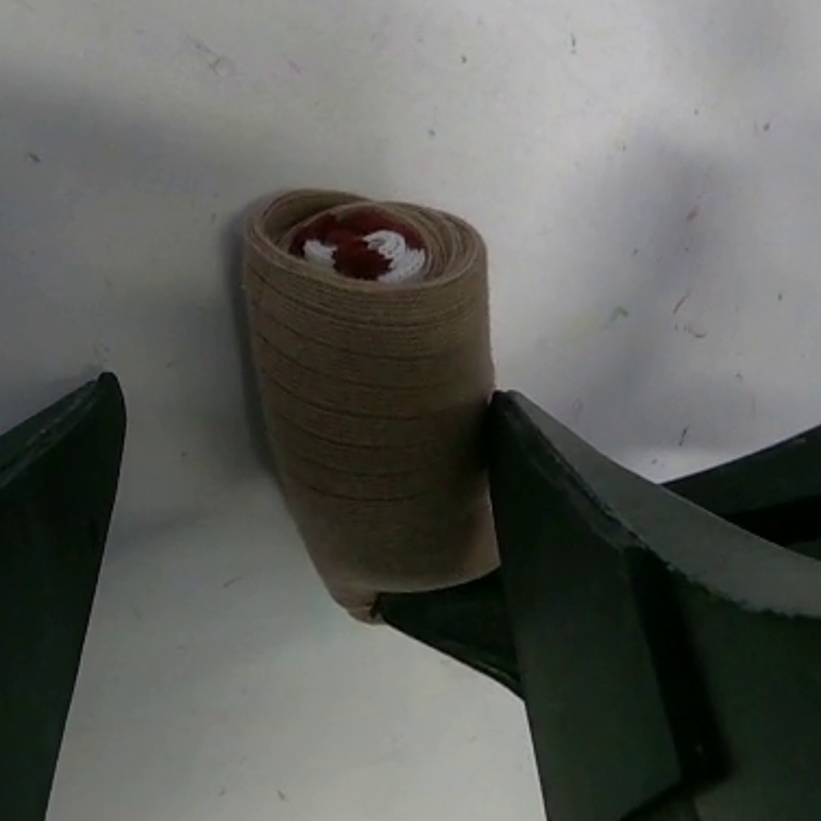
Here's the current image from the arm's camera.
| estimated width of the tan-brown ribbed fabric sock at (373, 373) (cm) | 3.9 |
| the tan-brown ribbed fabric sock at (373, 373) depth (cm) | 13.9 |
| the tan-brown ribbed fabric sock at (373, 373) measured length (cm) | 7.3 |
